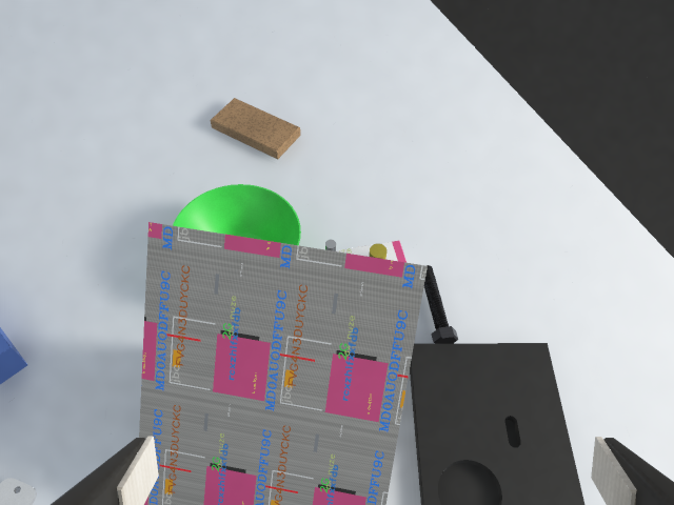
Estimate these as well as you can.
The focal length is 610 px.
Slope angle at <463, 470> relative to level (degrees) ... 0
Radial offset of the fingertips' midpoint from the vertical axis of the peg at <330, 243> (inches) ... 7.0
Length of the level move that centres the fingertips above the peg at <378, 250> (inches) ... 8.1
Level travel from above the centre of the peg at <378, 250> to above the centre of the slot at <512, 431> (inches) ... 5.8
